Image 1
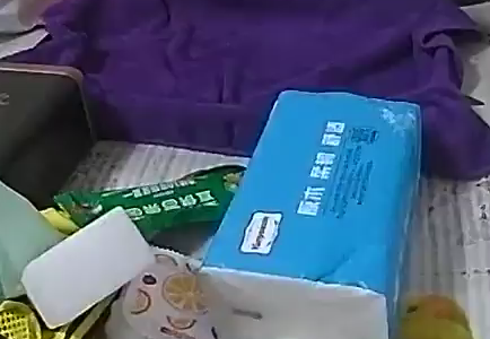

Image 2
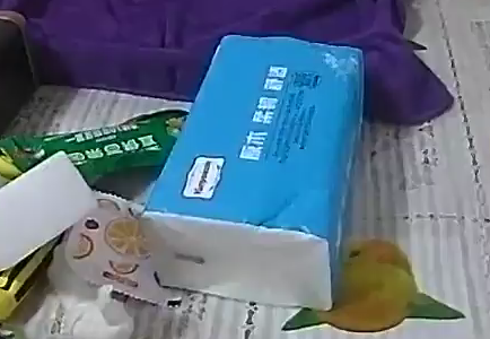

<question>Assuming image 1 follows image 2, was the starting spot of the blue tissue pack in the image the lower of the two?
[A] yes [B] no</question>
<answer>[B] no</answer>
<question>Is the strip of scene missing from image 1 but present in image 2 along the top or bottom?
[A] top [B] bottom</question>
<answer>[B] bottom</answer>
